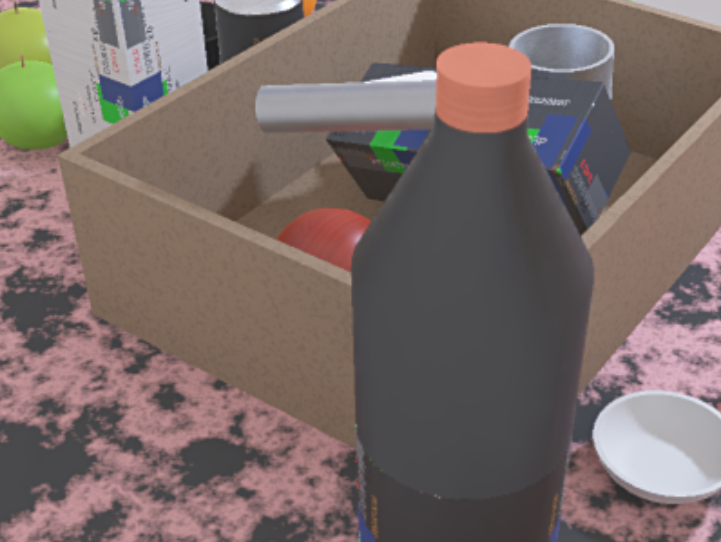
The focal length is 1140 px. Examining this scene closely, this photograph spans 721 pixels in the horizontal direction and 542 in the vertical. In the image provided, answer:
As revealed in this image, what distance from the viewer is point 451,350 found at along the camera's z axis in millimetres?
380

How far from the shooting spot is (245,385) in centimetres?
69.5

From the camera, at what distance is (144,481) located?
643 millimetres

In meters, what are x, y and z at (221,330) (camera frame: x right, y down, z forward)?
(-0.082, 0.036, 0.681)

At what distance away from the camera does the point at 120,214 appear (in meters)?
0.683

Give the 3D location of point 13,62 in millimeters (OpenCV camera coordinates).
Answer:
(-276, -165, 946)

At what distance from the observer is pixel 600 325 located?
67.6 cm

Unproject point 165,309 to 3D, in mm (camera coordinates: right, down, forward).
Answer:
(-118, 24, 706)

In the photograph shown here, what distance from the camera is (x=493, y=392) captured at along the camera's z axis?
0.390 m

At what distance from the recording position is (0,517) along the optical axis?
624 mm

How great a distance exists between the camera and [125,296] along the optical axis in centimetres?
72.6

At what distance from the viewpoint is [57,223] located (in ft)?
2.779
